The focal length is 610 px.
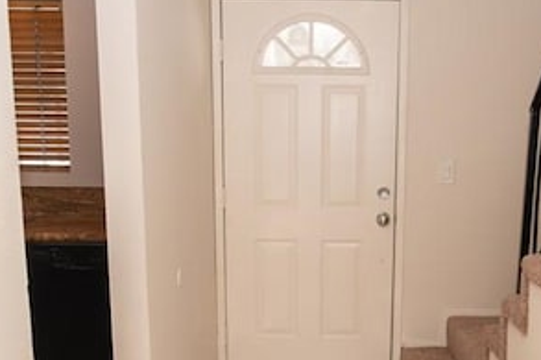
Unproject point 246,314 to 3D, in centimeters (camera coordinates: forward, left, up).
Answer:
(351, 13, -78)

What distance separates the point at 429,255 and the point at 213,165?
4.25ft

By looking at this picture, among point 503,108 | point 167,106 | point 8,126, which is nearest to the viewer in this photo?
point 8,126

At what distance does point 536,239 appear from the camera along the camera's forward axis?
2.52 meters

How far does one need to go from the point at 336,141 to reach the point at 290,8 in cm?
73

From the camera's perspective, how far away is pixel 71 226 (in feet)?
9.95

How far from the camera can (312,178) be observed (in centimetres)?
342

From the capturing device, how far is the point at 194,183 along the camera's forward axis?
299cm

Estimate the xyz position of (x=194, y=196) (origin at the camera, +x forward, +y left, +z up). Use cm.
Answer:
(299, 35, -9)

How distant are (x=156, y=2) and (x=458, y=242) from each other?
1998mm

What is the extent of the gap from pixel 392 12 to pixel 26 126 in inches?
80.5

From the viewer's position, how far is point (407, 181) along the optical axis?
334 cm

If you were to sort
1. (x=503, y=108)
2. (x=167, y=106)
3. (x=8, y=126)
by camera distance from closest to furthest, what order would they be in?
1. (x=8, y=126)
2. (x=167, y=106)
3. (x=503, y=108)

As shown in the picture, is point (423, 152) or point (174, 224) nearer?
point (174, 224)

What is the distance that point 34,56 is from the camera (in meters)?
3.49

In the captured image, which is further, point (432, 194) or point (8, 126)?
point (432, 194)

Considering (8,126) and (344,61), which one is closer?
(8,126)

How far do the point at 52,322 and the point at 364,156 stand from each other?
1781mm

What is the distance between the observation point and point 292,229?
11.3 feet

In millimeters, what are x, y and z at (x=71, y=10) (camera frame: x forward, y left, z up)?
(3428, 1015, 861)

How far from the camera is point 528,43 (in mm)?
3224

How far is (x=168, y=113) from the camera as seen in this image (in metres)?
2.53

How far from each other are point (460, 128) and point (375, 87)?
1.67 ft
